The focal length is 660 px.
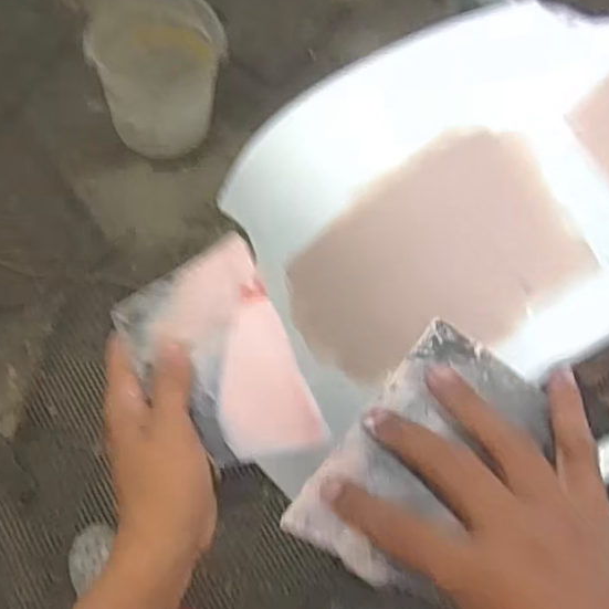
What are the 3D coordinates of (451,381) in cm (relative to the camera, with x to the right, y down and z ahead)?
(7.0, 4.0, 33.5)

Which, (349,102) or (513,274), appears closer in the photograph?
(513,274)

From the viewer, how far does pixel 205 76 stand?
1723 mm

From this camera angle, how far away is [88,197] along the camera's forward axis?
67.88 inches

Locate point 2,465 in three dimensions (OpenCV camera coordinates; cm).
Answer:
(-70.2, 37.5, 141.3)

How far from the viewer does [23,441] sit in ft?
4.767

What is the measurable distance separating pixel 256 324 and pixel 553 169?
1.342 ft

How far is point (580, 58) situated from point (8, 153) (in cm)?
148.9

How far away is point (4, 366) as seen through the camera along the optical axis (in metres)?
1.516

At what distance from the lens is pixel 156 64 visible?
170.0 centimetres

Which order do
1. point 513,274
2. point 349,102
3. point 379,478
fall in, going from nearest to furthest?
1. point 379,478
2. point 513,274
3. point 349,102

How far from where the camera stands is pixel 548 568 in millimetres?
282

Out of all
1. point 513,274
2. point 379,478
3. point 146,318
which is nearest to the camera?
point 379,478

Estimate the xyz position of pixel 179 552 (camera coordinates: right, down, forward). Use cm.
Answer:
(-7.2, 14.2, 35.7)

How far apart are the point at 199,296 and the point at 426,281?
12.71 inches

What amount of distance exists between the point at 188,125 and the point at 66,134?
34.6cm

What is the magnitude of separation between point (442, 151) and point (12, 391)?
1.232m

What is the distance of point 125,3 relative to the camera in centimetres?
164.1

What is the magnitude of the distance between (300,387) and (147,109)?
1490 millimetres

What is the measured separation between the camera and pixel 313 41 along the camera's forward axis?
6.814ft

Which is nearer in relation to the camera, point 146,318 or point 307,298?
point 146,318

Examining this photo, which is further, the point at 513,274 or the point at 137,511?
the point at 513,274

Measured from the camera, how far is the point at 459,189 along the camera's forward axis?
2.170ft
